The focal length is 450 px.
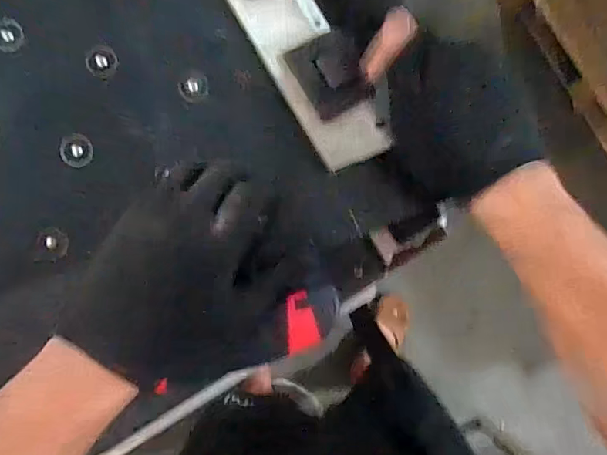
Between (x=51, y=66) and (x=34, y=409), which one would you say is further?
(x=51, y=66)

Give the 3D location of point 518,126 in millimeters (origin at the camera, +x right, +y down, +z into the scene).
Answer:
(813, -383, 1652)

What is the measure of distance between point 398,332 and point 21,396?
1.114 meters

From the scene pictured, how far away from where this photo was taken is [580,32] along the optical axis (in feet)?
4.150

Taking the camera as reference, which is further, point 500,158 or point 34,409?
point 500,158

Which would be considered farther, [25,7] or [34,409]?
[25,7]

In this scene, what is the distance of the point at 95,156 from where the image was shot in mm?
330

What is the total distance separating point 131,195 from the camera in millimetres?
321

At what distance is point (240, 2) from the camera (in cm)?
35.0

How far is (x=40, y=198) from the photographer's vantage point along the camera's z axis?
1.087 feet

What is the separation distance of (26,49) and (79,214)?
128mm

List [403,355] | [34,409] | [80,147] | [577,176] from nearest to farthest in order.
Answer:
[34,409]
[80,147]
[403,355]
[577,176]

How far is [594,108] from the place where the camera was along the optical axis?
4.445 ft

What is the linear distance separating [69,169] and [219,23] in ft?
0.511

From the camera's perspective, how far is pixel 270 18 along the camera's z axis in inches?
13.83

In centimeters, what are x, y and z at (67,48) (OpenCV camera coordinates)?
(-17.3, -13.2, 33.6)

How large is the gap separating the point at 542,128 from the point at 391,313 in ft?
3.023

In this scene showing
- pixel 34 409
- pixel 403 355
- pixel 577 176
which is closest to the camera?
pixel 34 409

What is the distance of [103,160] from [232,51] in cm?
12.6

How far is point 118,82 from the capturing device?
1.097 ft

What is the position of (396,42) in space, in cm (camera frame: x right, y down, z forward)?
(5.8, -11.3, 27.2)

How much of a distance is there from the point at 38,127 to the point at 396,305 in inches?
42.38

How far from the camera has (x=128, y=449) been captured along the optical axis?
33.3cm
